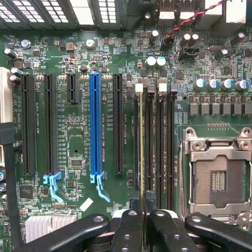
What depth does the camera see the open processor socket seen at x=219, y=173 at? (Unit: mm) Digits only.
Answer: 194
What depth does the camera see the surface at x=124, y=114 at? (Unit: mm) Digits only.
Answer: 194
What depth does the camera see the surface at x=61, y=45 at? (Unit: mm) Digits only.
Answer: 192
What depth does the camera see the surface at x=4, y=197 at? (Unit: mm) Digits only.
Answer: 193
